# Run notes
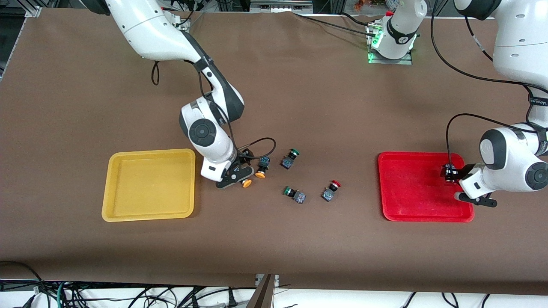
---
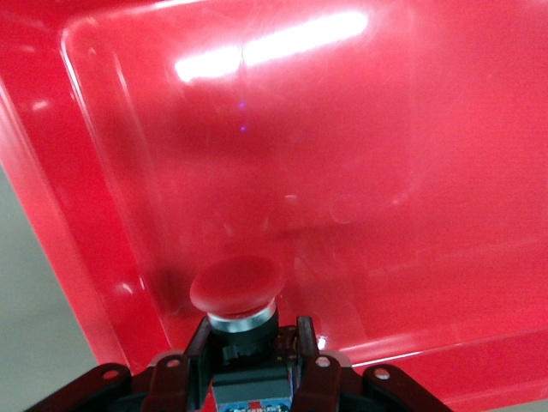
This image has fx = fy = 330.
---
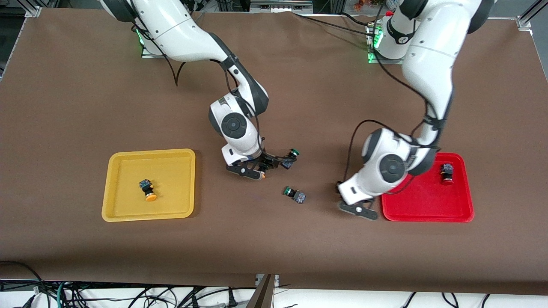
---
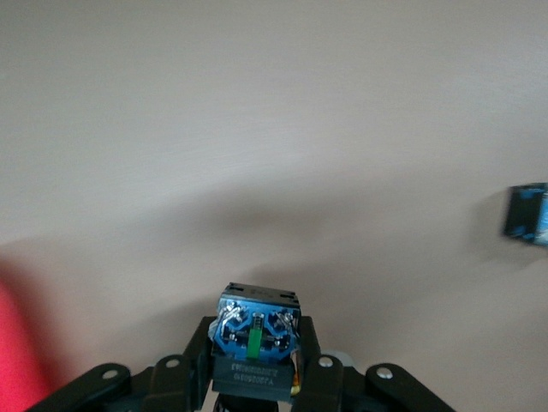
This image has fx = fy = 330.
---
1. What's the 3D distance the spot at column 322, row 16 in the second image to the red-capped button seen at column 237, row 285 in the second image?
~120 millimeters
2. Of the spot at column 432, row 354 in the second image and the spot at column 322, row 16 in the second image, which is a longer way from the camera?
The spot at column 432, row 354 in the second image is the more distant one.
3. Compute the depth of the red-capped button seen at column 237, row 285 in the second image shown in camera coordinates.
It's roughly 137 millimeters from the lens.
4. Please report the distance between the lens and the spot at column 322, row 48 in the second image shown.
About 147 millimeters from the camera.
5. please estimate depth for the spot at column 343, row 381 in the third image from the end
Its depth is about 112 millimeters.
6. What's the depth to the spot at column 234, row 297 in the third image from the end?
The depth is 131 millimeters.
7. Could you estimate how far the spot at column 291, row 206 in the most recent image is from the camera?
The camera is 205 millimeters from the spot at column 291, row 206 in the most recent image.
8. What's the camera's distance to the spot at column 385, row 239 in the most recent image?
That's 211 millimeters.
